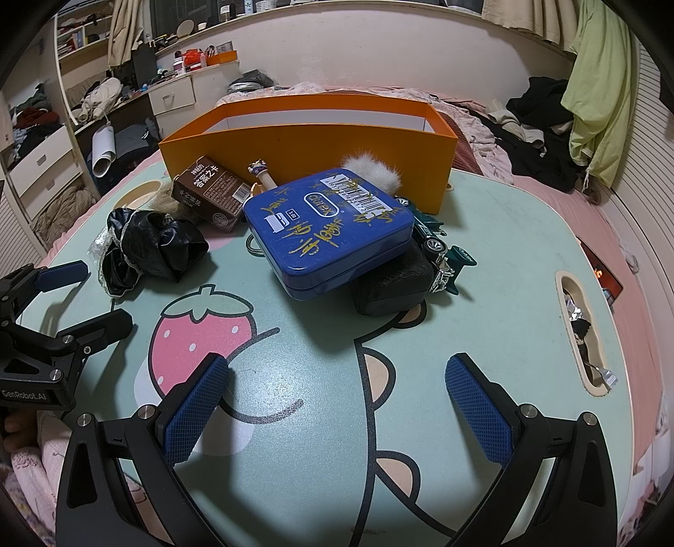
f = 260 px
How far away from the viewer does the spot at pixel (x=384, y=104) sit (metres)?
0.220
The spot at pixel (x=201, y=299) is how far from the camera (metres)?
0.137
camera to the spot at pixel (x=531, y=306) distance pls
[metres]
0.131
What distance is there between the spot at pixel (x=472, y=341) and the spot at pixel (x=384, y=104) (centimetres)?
24.0
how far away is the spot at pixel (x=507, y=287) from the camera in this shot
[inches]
5.5
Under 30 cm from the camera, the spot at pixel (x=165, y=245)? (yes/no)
yes
